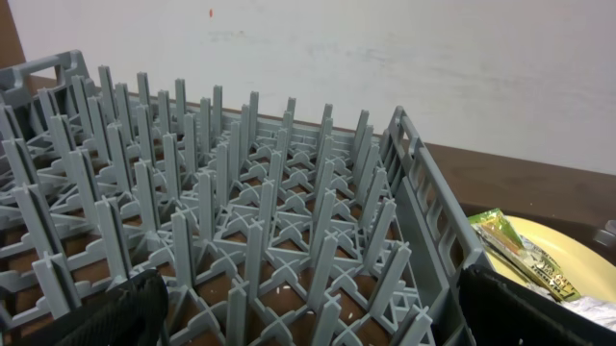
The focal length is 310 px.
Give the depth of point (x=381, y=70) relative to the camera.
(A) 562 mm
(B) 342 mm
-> (A) 562 mm
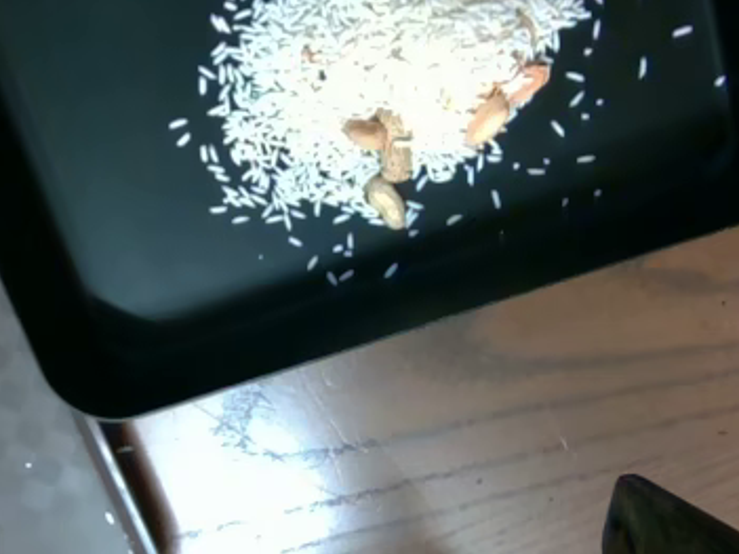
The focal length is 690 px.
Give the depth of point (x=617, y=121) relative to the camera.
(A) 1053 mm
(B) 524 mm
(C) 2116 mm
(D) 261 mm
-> (D) 261 mm
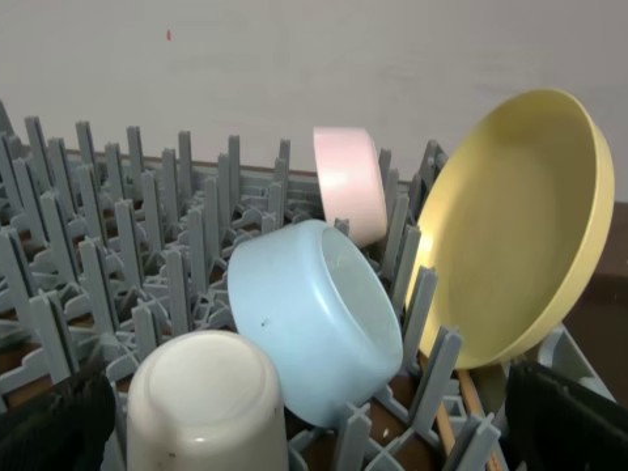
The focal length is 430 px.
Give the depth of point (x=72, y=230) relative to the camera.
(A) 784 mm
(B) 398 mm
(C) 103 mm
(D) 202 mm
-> (B) 398 mm
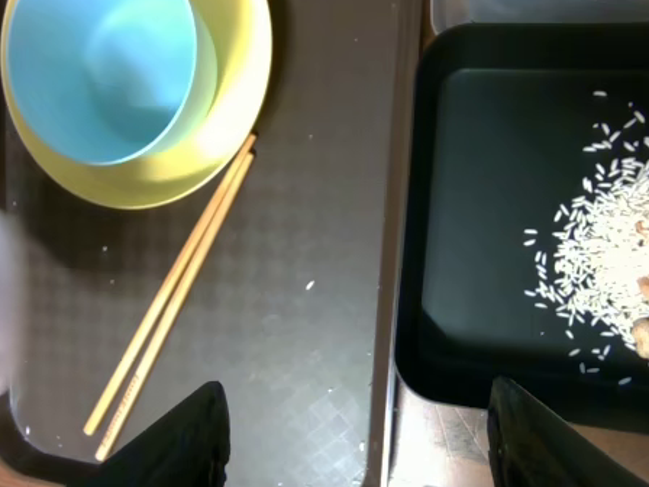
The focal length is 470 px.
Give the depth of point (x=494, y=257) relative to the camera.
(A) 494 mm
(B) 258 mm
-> (B) 258 mm
